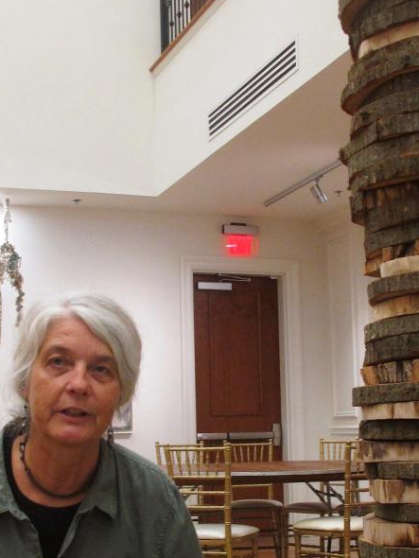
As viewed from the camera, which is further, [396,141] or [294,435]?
[294,435]

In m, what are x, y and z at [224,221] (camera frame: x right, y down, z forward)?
(0.15, -0.55, 8.96)

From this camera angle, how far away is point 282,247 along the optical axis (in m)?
9.19

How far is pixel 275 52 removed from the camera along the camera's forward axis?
235 inches

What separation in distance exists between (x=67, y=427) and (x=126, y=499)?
20 centimetres

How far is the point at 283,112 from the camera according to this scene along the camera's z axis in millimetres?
6068

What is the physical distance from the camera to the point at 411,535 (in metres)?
1.74

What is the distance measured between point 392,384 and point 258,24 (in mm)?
4848

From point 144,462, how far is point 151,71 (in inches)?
263

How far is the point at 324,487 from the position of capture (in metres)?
7.19

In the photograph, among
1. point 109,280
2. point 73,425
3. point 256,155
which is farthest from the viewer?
point 109,280

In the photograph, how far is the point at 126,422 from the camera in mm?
8290

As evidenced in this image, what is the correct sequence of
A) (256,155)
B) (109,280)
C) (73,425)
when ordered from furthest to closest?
1. (109,280)
2. (256,155)
3. (73,425)

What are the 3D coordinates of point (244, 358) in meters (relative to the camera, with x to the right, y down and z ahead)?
(0.34, 0.79, 9.01)

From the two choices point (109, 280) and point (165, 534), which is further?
point (109, 280)

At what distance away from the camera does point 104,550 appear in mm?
1630

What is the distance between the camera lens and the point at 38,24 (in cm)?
787

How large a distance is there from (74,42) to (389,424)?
22.0 feet

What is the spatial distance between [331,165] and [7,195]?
271 centimetres

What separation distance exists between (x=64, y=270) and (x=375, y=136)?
21.7 ft

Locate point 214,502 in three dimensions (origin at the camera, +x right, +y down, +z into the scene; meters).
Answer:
(0.04, 2.06, 8.36)

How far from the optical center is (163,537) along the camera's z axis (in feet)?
5.52
